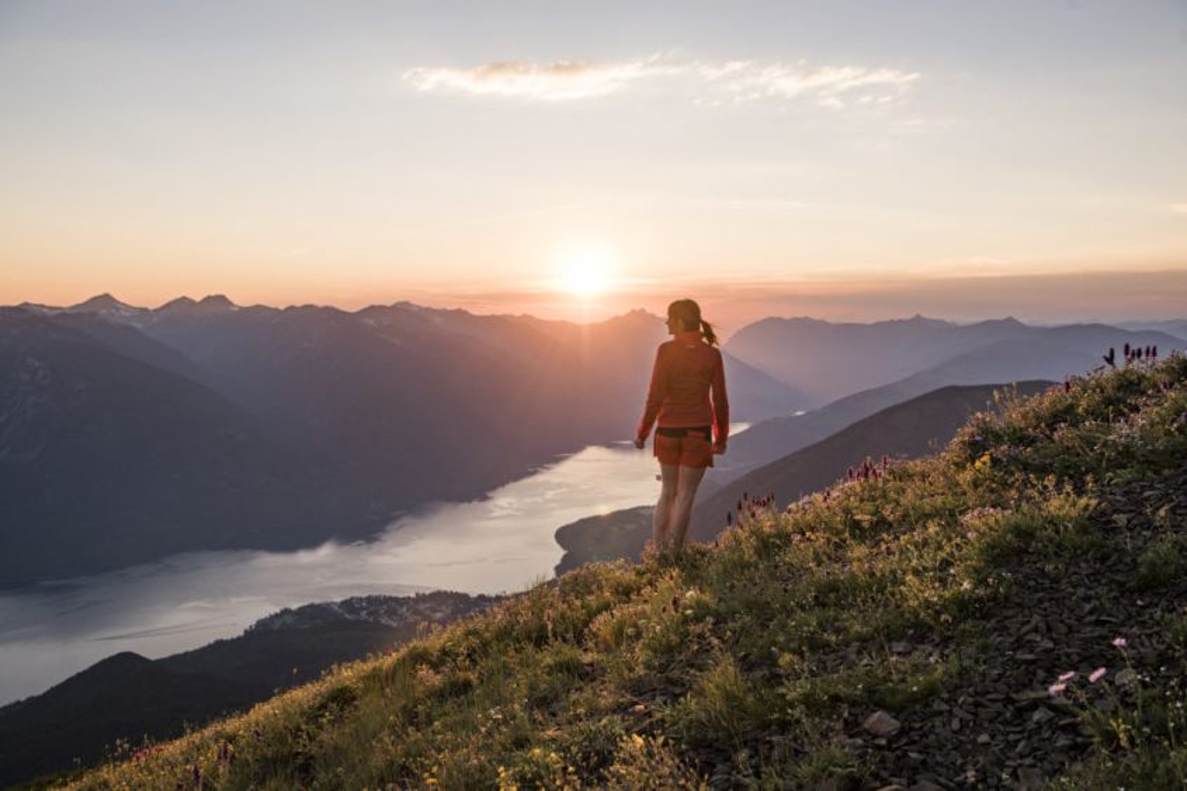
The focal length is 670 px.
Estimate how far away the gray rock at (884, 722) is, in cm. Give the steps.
Edge pixels: (862, 724), (901, 724)
True span ~ 23.1 cm
Apparent span = 901 - 862 = 39 px
Distance from the camera = focal length * true span / apparent span = 670 * 23.1 / 39 = 396.8 cm
